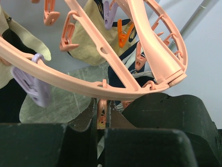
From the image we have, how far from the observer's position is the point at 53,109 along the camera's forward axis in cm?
46.1

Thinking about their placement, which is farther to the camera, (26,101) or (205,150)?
(26,101)

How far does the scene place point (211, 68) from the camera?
50.8 cm

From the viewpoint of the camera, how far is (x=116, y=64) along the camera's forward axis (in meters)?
0.142

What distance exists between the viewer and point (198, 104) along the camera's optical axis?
3.76 inches

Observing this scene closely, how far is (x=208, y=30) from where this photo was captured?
481 mm

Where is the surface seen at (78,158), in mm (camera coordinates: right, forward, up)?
(-12, 50, -27)

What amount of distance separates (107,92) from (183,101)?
2.26 inches

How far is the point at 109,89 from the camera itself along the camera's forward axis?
0.373 feet

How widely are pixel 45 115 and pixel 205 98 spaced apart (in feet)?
2.034

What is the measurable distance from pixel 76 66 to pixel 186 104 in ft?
1.777

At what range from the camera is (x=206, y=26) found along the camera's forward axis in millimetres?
481

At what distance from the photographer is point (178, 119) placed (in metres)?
0.088

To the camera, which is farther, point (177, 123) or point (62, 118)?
point (62, 118)

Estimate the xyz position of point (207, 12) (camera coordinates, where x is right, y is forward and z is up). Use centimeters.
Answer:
(33.7, 46.8, 25.1)

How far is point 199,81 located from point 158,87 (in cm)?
51.4

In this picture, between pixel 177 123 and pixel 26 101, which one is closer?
pixel 177 123
